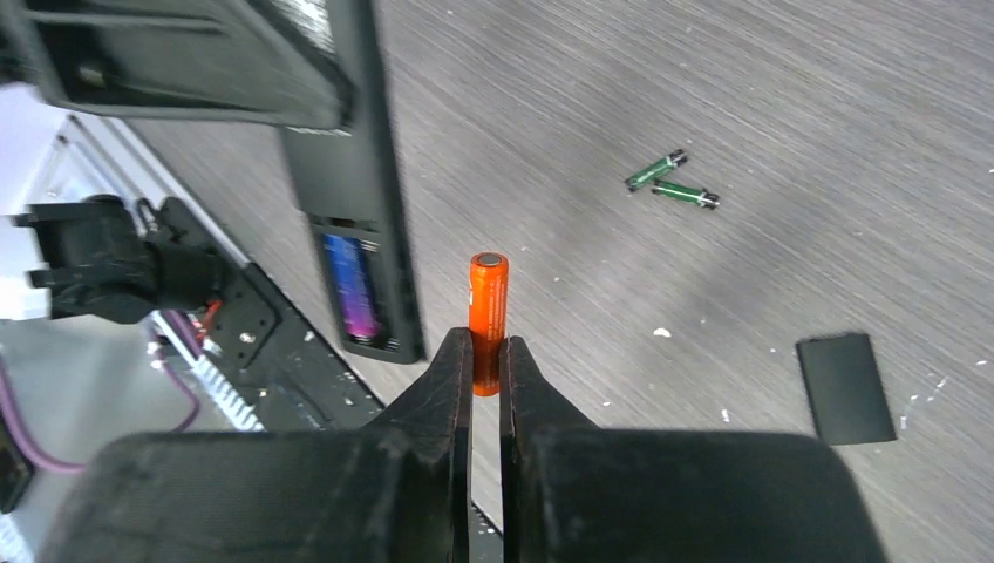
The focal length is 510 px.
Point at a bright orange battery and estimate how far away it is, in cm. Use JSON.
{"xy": [488, 264], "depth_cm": 12.9}
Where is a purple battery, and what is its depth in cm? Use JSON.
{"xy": [342, 246], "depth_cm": 16.5}
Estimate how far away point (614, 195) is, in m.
0.361
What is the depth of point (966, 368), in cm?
28.3
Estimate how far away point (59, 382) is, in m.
0.583
